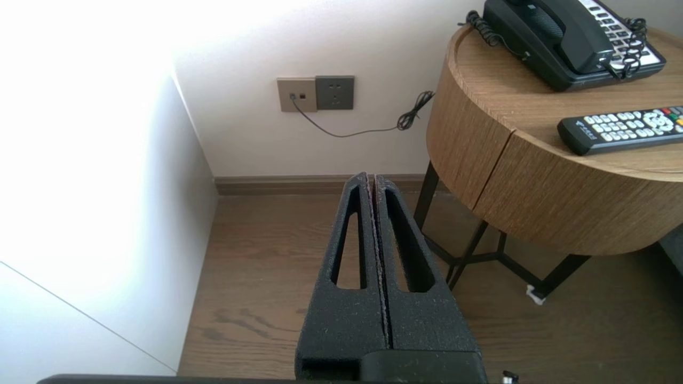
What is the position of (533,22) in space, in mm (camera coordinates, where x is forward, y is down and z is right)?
(462, -236, 257)

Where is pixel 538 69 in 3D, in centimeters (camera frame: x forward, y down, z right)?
(46.1, -17.2, 26.3)

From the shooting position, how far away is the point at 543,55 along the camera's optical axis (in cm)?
44.8

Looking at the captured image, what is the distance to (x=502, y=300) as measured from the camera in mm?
851

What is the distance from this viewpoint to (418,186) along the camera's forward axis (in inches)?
41.45

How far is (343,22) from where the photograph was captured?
2.224ft

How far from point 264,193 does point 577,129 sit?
86.3 centimetres

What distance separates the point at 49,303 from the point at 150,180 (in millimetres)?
289

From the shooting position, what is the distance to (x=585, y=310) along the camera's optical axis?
2.733ft

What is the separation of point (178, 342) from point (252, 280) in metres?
0.215

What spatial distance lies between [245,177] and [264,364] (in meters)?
0.519

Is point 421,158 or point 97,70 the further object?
point 421,158

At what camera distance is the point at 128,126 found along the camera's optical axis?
59.2 cm

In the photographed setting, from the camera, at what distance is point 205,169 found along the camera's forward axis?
95.3 cm

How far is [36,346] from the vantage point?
40.7 centimetres

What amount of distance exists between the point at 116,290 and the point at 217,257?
386mm

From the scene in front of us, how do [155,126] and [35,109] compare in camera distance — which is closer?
[35,109]

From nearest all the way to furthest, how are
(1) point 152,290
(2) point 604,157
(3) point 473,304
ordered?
(2) point 604,157, (1) point 152,290, (3) point 473,304

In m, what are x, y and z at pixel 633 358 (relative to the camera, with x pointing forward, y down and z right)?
(0.765, 0.357, 0.647)

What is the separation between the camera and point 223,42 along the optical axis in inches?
27.76

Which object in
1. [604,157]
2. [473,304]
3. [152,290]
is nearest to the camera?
[604,157]

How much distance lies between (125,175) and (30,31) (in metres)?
0.241

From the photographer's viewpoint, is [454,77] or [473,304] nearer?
[454,77]
